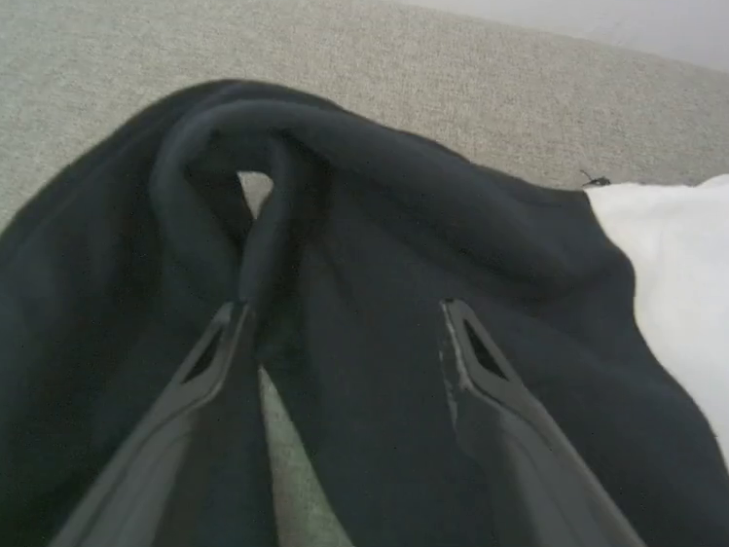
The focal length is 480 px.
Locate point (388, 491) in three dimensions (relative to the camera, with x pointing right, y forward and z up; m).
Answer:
(0.006, 0.128, -0.057)

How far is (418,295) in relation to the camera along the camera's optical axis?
14.7 centimetres

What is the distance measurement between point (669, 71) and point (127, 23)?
290 millimetres

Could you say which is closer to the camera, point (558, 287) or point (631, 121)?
point (558, 287)

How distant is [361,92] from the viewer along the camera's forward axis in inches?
8.49

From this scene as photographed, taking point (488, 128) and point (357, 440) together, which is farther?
point (488, 128)

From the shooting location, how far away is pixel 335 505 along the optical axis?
129mm

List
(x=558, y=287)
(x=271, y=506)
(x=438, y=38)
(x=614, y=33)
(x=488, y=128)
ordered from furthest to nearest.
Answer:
(x=614, y=33) → (x=438, y=38) → (x=488, y=128) → (x=558, y=287) → (x=271, y=506)

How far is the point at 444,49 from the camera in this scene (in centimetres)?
24.7

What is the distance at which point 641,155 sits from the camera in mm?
211

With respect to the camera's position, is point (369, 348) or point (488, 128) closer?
point (369, 348)

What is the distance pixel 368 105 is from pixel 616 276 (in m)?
0.123

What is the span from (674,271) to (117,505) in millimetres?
187

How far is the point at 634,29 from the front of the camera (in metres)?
0.367

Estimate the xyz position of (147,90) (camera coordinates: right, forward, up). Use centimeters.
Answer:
(-9.4, 20.1, 7.9)

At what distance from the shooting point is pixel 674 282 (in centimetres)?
17.3

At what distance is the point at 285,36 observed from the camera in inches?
9.34

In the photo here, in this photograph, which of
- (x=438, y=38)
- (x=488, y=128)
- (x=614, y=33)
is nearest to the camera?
(x=488, y=128)

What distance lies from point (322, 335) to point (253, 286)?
0.025m

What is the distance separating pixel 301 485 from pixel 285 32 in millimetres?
214

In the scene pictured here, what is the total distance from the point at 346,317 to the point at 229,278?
0.037 meters

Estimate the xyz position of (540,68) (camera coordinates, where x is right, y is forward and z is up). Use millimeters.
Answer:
(92, 245, 107)

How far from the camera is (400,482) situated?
5.04 inches
